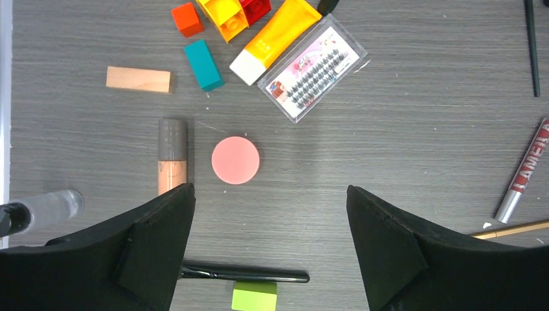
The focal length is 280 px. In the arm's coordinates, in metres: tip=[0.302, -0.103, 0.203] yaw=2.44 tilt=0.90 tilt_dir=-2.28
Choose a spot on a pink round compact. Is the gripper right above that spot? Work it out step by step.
Pink round compact: pixel (235, 155)
Where the gripper would land: (272, 176)
Offset right in the image ≈ -0.042 m
Offset up in the image ≈ 0.025 m
Image right, in the arm's axes = (cos(yaw), sin(yaw)) = (cos(2.44), sin(2.44)) = (-0.764, 0.645)
Image up, in the arm's axes = (-sin(yaw), cos(yaw)) = (-0.645, -0.764)
Move = offset right × image right + offset up × image up = -0.042 × (-0.764, 0.645) + 0.025 × (-0.645, -0.764) = (0.016, -0.046) m
New position = tip + move = (0.302, -0.103) + (0.016, -0.046) = (0.318, -0.149) m
Length of the move = √(0.016² + (-0.046)²) = 0.049 m
Lined up (within 0.02 m)? 0.049 ≥ 0.02, so no
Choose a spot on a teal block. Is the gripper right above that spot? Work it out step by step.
Teal block: pixel (210, 81)
Where the gripper would land: (272, 176)
Offset right in the image ≈ -0.068 m
Offset up in the image ≈ 0.106 m
Image right, in the arm's axes = (cos(yaw), sin(yaw)) = (cos(2.44), sin(2.44)) = (-0.764, 0.645)
Image up, in the arm's axes = (-sin(yaw), cos(yaw)) = (-0.645, -0.764)
Move = offset right × image right + offset up × image up = -0.068 × (-0.764, 0.645) + 0.106 × (-0.645, -0.764) = (-0.016, -0.125) m
New position = tip + move = (0.302, -0.103) + (-0.016, -0.125) = (0.286, -0.228) m
Length of the move = √((-0.016)² + (-0.125)²) = 0.126 m
Lined up (within 0.02 m)? 0.126 ≥ 0.02, so no
